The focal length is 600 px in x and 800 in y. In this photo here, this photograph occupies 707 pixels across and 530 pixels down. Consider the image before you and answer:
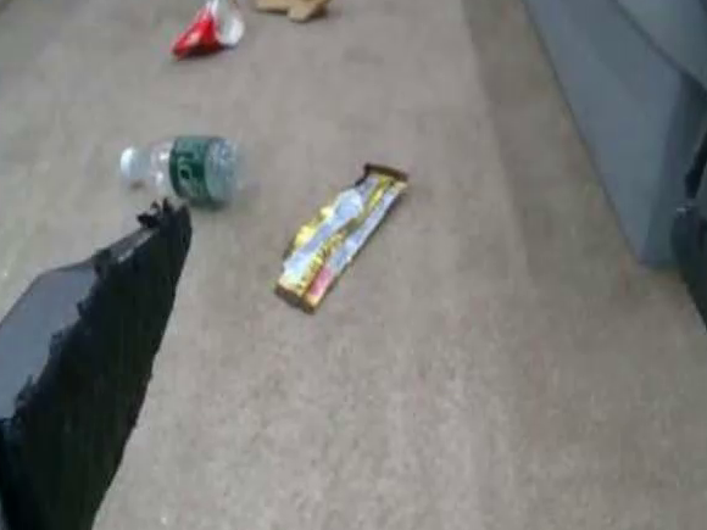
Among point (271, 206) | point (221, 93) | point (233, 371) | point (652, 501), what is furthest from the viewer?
point (221, 93)

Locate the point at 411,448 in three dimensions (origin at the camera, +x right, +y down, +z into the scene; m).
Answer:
(0.050, 0.117, 0.508)

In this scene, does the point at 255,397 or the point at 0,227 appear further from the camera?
the point at 0,227

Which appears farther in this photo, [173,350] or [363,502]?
[173,350]

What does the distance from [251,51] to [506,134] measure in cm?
47.7

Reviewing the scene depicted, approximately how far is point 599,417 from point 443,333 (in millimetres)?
155

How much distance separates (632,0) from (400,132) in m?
0.343

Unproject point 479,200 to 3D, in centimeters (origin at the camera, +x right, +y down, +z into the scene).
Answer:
(15.8, -6.1, 73.2)

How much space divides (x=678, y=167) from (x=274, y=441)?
424 mm

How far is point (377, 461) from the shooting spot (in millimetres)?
502

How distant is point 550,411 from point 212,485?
0.293 meters

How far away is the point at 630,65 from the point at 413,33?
0.513m

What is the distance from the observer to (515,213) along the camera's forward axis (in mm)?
710

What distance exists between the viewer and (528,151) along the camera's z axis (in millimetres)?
797

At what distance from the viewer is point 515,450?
1.640 ft

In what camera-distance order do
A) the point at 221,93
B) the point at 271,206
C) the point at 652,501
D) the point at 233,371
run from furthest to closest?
the point at 221,93 > the point at 271,206 > the point at 233,371 > the point at 652,501

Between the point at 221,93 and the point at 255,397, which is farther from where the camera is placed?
the point at 221,93

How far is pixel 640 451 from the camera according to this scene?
492 mm

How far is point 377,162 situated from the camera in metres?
0.797

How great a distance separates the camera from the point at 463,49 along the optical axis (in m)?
1.021

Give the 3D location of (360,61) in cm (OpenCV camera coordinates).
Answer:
(1.3, -26.2, 100.9)

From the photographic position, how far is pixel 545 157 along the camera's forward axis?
0.786 metres

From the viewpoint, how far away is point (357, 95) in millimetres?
924
